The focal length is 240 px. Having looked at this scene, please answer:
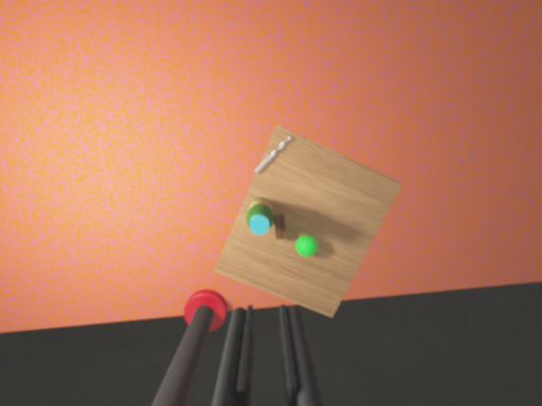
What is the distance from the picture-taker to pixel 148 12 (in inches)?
17.02

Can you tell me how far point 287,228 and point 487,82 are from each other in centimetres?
48.3

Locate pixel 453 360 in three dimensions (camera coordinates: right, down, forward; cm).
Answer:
(111.5, 96.0, 147.1)

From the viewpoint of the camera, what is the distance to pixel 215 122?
46.7 cm

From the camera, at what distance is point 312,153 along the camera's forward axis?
0.481m

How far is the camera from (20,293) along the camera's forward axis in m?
0.514

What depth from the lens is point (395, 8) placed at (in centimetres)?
44.2

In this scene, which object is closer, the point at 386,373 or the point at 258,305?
the point at 258,305

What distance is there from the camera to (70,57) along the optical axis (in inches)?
17.37

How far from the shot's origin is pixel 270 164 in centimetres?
48.2

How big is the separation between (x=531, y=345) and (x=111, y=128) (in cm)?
237.3

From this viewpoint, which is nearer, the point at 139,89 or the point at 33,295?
the point at 139,89

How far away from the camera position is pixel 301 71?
1.494ft

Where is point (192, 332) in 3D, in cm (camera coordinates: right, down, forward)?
(-13.8, 22.7, 42.2)

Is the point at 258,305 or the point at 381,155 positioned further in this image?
the point at 258,305

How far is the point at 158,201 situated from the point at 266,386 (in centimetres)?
150.2

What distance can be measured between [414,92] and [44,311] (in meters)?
0.892
